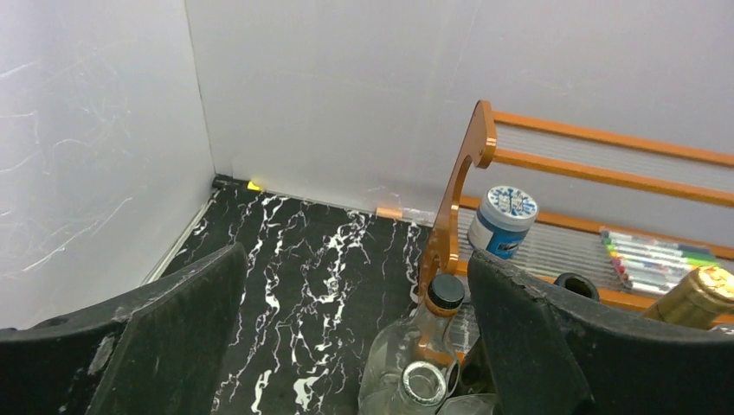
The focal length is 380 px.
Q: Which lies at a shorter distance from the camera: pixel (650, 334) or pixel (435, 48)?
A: Pixel (650, 334).
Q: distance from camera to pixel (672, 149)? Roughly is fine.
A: 0.43 meters.
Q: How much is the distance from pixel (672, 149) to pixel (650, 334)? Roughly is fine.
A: 0.49 meters.
